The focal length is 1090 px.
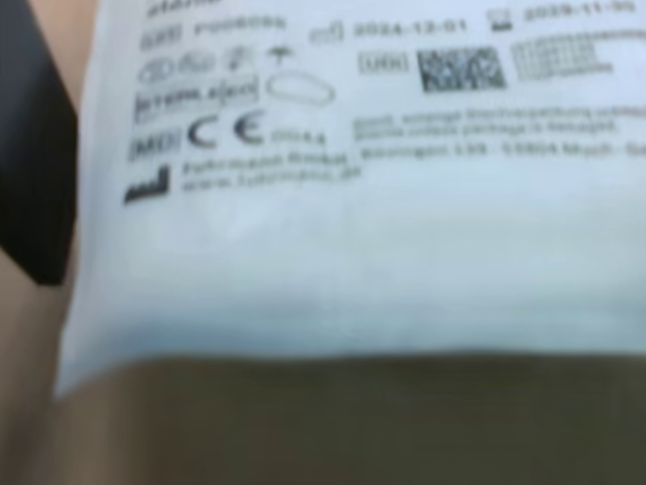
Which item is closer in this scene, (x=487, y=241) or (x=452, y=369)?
(x=487, y=241)

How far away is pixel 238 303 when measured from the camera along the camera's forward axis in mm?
89

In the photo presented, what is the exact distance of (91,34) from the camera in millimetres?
153

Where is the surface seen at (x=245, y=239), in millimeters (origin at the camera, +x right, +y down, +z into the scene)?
(-7, 0, 93)

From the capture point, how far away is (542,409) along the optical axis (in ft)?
0.38

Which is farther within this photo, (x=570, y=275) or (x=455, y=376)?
(x=455, y=376)

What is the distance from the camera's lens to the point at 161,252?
0.09 meters

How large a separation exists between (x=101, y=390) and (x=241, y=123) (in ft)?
0.11

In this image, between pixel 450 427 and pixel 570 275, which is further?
pixel 450 427

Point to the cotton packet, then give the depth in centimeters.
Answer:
(438, 184), 9.6 centimeters

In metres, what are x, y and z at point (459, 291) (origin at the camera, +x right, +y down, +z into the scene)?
(0.011, 0.004, 0.090)

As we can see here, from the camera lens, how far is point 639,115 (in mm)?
101

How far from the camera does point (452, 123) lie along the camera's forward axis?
10.1cm

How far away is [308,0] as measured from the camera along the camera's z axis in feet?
0.38

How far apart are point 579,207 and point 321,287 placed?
0.02 metres

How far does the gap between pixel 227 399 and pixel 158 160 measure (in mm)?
28

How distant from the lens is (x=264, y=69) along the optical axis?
0.355 feet
